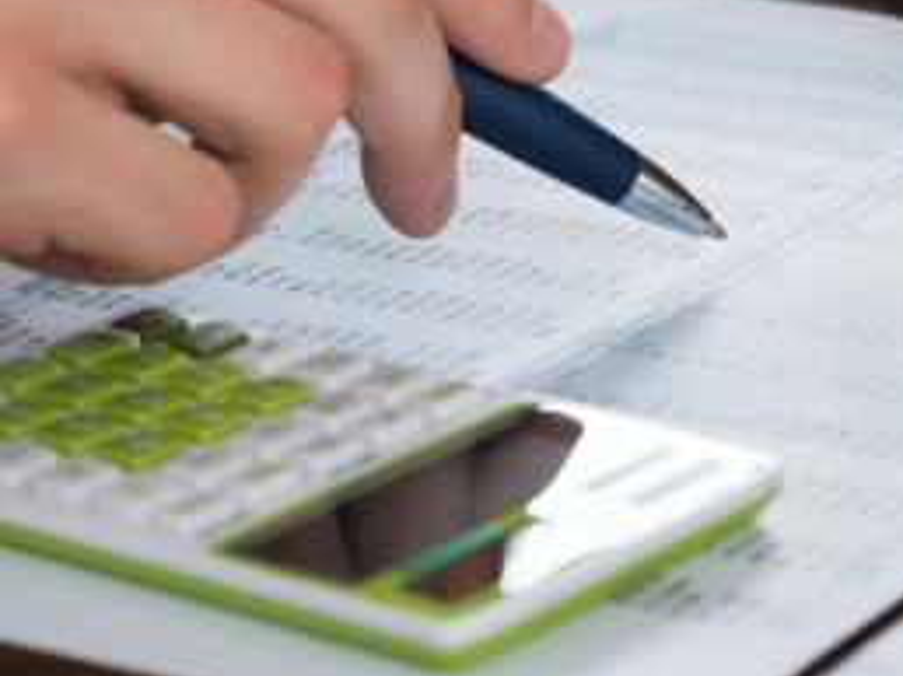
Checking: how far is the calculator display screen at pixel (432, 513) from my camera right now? 881 millimeters.
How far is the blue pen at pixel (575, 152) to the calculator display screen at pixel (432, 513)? Best guess: 152 millimeters.
